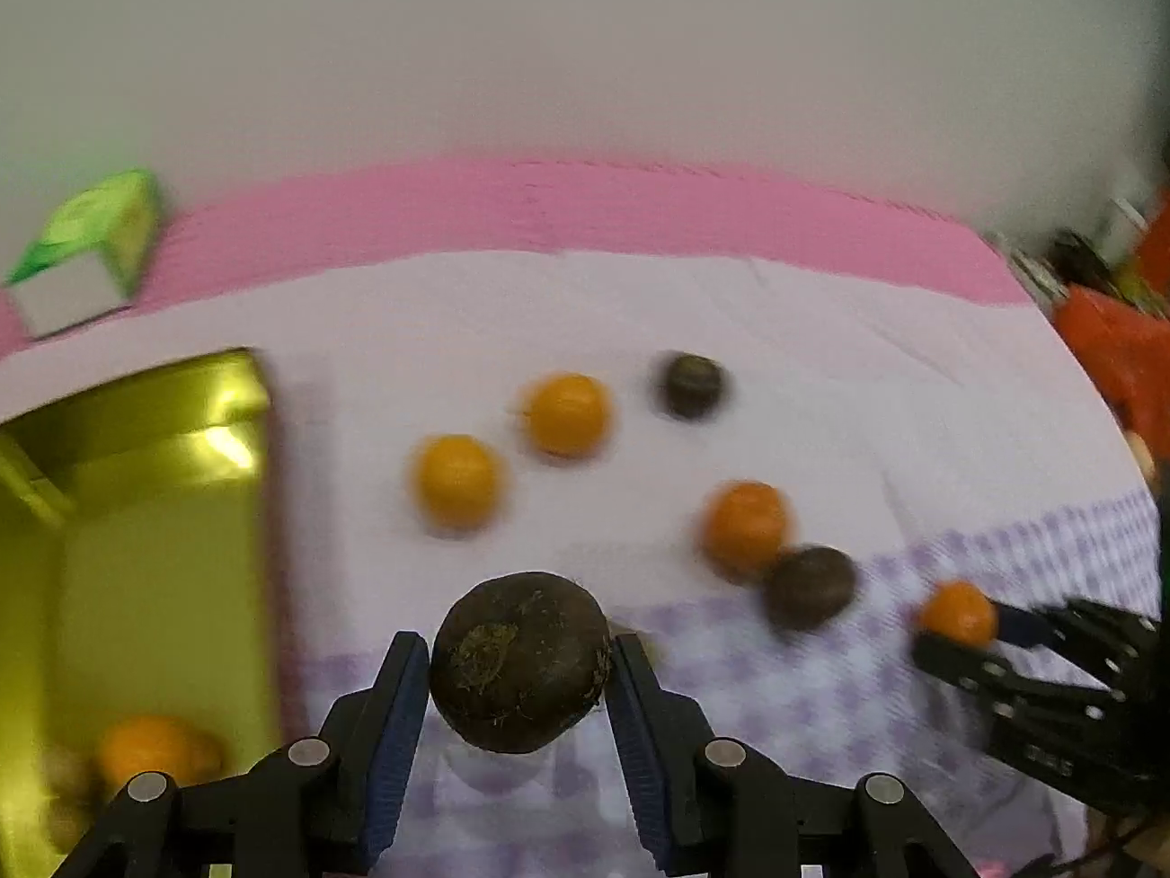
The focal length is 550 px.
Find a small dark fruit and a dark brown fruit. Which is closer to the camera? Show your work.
Small dark fruit: pixel (693, 383), depth ≈ 25.5 cm
Dark brown fruit: pixel (523, 647), depth ≈ 10.7 cm
Depths: 10.7 < 25.5
Closer: dark brown fruit
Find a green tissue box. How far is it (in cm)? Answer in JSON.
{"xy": [79, 270], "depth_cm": 26.3}
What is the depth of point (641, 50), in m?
0.326
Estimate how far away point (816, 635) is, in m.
0.210
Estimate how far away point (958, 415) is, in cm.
29.2
